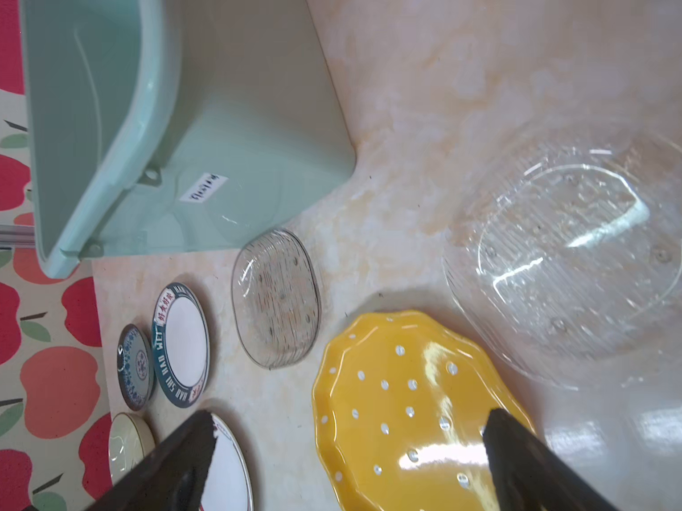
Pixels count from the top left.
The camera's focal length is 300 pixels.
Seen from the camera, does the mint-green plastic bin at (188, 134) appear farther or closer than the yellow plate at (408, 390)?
closer
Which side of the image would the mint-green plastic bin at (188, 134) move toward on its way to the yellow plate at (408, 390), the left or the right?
right
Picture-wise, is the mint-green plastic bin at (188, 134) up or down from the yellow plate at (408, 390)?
up
